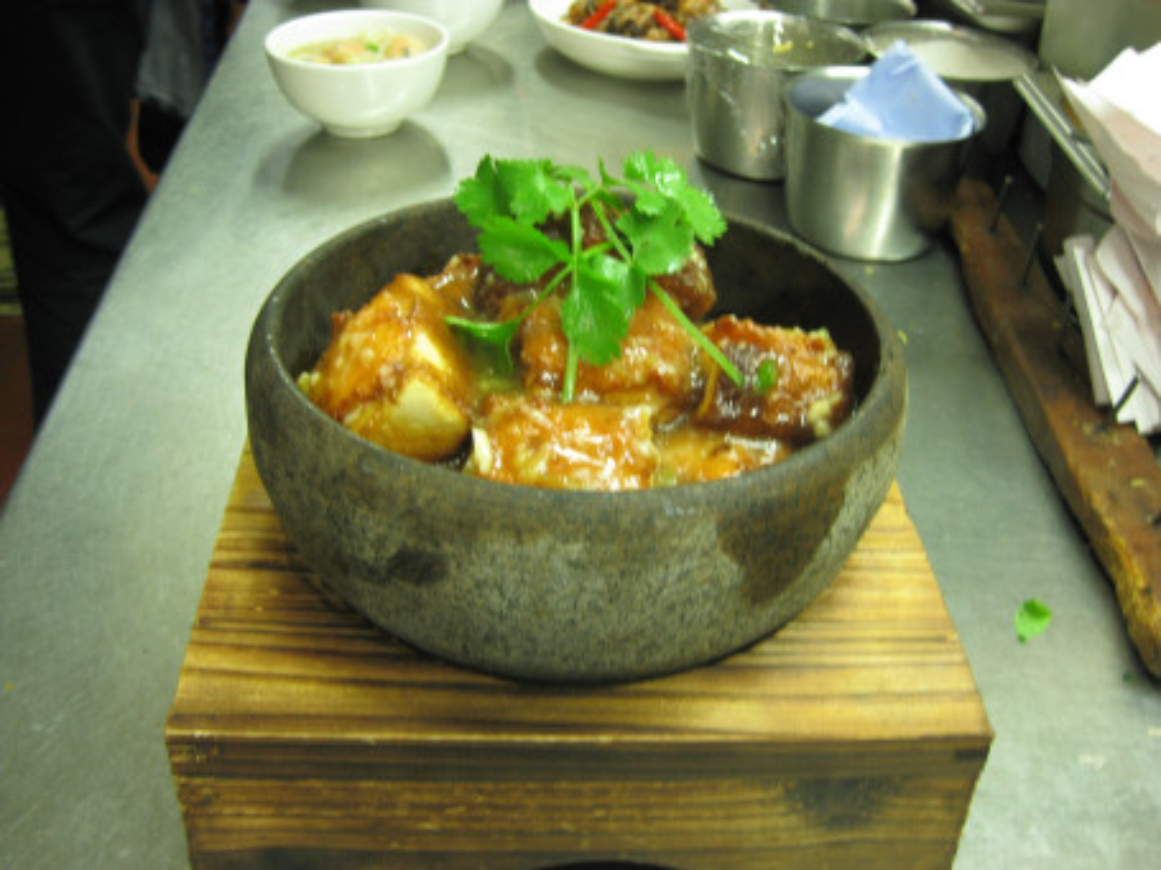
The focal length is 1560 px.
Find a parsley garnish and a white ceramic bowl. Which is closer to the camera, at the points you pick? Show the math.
Parsley garnish: at (595, 266), depth ≈ 49.1 cm
White ceramic bowl: at (358, 82), depth ≈ 92.1 cm
Comparison: 49.1 < 92.1
Answer: parsley garnish
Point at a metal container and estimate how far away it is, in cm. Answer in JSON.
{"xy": [866, 177], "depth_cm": 82.0}
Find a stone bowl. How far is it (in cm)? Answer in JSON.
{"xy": [567, 542], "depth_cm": 42.9}
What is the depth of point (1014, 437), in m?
0.72
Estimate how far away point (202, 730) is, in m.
0.46
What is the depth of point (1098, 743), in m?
0.57
